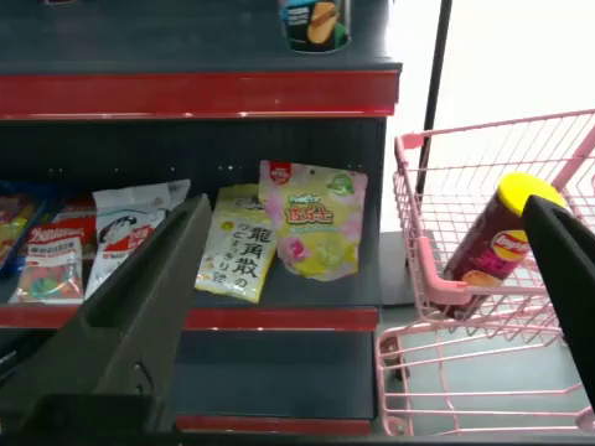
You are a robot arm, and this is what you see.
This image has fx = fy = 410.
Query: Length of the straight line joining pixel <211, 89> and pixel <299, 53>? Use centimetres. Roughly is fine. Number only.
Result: 9
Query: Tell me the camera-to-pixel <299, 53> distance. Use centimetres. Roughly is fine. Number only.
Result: 39
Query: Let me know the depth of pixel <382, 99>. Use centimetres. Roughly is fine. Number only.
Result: 37
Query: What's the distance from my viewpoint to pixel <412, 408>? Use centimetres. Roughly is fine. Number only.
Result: 99
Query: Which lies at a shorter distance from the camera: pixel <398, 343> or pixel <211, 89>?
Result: pixel <211, 89>
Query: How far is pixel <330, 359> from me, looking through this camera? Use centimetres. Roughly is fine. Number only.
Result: 102
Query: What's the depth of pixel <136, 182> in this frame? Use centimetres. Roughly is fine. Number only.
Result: 92
